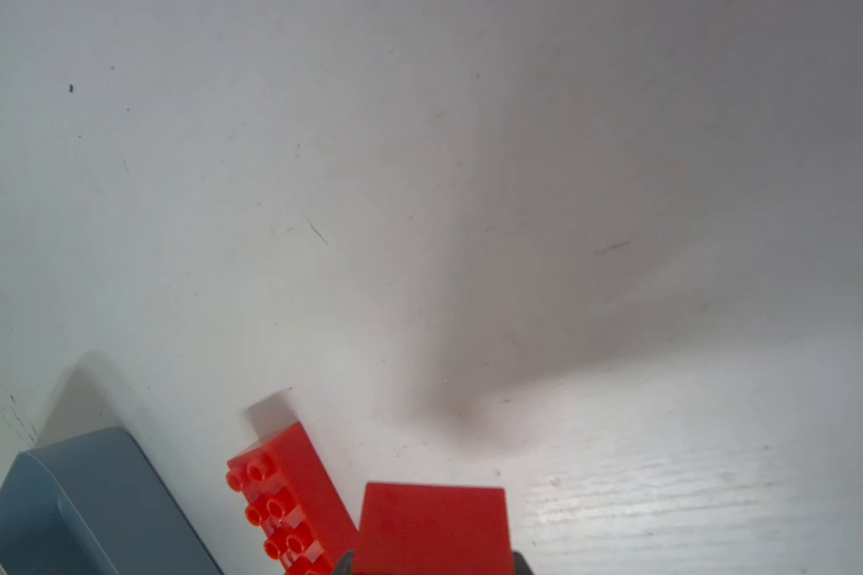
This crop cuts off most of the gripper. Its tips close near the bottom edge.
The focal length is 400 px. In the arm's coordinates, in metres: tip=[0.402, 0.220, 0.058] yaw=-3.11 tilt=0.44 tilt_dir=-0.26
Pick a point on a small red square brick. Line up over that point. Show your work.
Small red square brick: pixel (433, 538)
Where the gripper would land: (428, 572)
Gap right in the picture ≈ 0.004 m
Gap up in the picture ≈ 0.018 m
Picture right, in the arm's axes = (cos(yaw), sin(yaw)) = (cos(-3.11), sin(-3.11)) = (-1.000, -0.032)
Picture up, in the arm's axes = (-sin(yaw), cos(yaw)) = (0.032, -1.000)
Move = gap right · picture right + gap up · picture up = 0.004 · (-1.000, -0.032) + 0.018 · (0.032, -1.000) = (-0.003, -0.018) m
New position = tip + move = (0.402, 0.220) + (-0.003, -0.018) = (0.399, 0.202) m
Length of the move = √((-0.003)² + (-0.018)²) = 0.018 m
Already lined up (within 0.02 m)? 0.018 < 0.02, so yes
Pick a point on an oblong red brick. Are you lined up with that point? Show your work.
Oblong red brick: pixel (285, 514)
Where the gripper would land: (428, 572)
Gap right in the picture ≈ -0.078 m
Gap up in the picture ≈ -0.038 m (measured parallel to the ground, though from here the point appears above the landing spot)
Picture right, in the arm's axes = (cos(yaw), sin(yaw)) = (cos(-3.11), sin(-3.11)) = (-1.000, -0.032)
Picture up, in the arm's axes = (-sin(yaw), cos(yaw)) = (0.032, -1.000)
Move = gap right · picture right + gap up · picture up = -0.078 · (-1.000, -0.032) + (-0.038) · (0.032, -1.000) = (0.077, 0.040) m
New position = tip + move = (0.402, 0.220) + (0.077, 0.040) = (0.479, 0.260) m
Length of the move = √(0.077² + 0.040²) = 0.087 m
Lined up (within 0.02 m)? 0.087 ≥ 0.02, so no
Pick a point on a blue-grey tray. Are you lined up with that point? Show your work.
Blue-grey tray: pixel (108, 547)
Where the gripper would land: (428, 572)
Gap right in the picture ≈ -0.187 m
Gap up in the picture ≈ -0.083 m (measured parallel to the ground, though from here the point appears above the landing spot)
Picture right, in the arm's axes = (cos(yaw), sin(yaw)) = (cos(-3.11), sin(-3.11)) = (-1.000, -0.032)
Picture up, in the arm's axes = (-sin(yaw), cos(yaw)) = (0.032, -1.000)
Move = gap right · picture right + gap up · picture up = -0.187 · (-1.000, -0.032) + (-0.083) · (0.032, -1.000) = (0.184, 0.089) m
New position = tip + move = (0.402, 0.220) + (0.184, 0.089) = (0.586, 0.309) m
Length of the move = √(0.184² + 0.089²) = 0.204 m
Lined up (within 0.02 m)? 0.204 ≥ 0.02, so no
